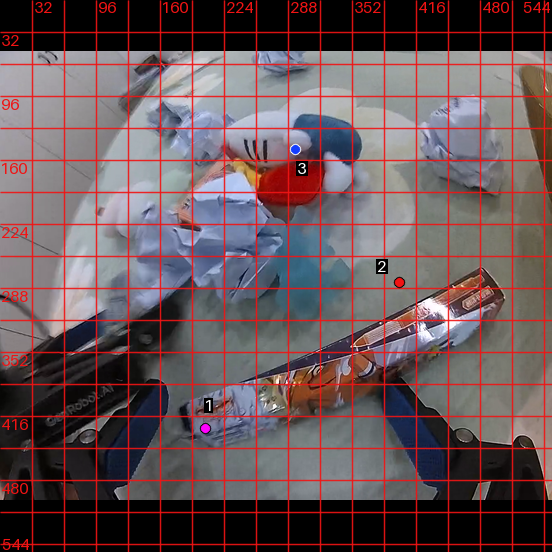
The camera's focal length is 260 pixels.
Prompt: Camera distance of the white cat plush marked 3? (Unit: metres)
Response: Approximately 0.119 m.

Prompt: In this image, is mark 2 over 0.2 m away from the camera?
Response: No.

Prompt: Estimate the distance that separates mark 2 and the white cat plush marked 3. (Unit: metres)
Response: Approximately 0.083 m.

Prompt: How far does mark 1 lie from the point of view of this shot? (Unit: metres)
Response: Approximately 0.105 m.

